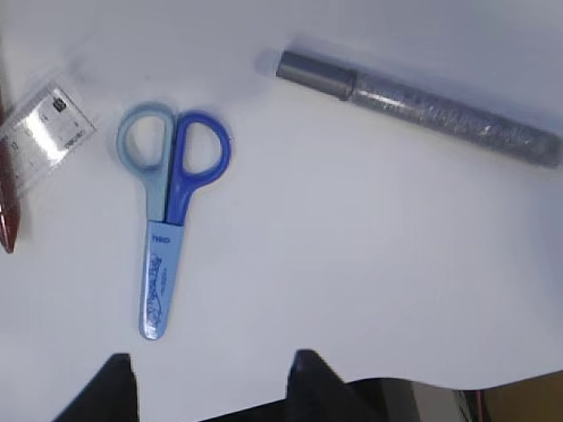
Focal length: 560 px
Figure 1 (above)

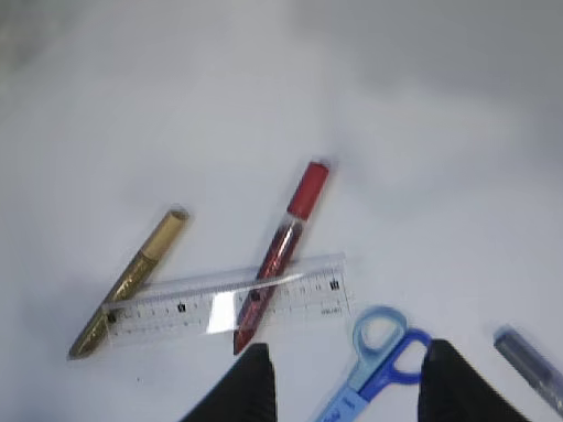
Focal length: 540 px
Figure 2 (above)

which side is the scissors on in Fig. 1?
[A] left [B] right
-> [A]
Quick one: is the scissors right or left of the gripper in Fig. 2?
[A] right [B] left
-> [A]
